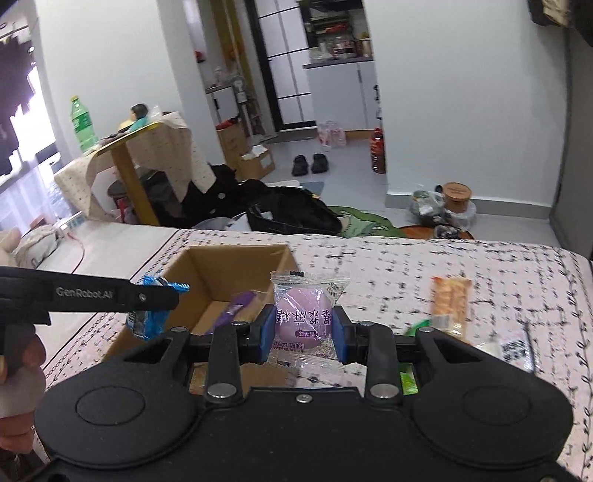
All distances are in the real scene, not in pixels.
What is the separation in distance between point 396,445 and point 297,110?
3255 millimetres

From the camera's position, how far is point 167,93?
1.35 metres

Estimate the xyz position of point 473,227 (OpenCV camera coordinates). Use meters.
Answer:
(0.779, -0.078, 1.103)

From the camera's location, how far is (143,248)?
572 millimetres

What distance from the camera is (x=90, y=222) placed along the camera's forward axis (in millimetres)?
836

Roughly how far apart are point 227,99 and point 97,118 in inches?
61.21

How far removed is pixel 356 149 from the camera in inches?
83.20

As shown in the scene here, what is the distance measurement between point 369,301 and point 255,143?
287.1cm

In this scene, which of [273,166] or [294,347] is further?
[273,166]

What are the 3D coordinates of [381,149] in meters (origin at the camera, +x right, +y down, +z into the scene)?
(0.465, -0.573, 1.567)

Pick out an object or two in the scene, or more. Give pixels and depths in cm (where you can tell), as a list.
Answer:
- purple packet [237,310]: 30.3 cm
- orange snack [450,306]: 25.9 cm
- clear-wrapped pink bun [302,315]

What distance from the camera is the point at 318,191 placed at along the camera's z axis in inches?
64.12

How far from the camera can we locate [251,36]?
7.983 ft

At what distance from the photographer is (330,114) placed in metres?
2.32

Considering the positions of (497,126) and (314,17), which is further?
(314,17)

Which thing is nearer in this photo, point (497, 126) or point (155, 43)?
point (497, 126)

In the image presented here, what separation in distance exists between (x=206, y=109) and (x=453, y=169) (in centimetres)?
151.6

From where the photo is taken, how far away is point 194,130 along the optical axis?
5.030 ft
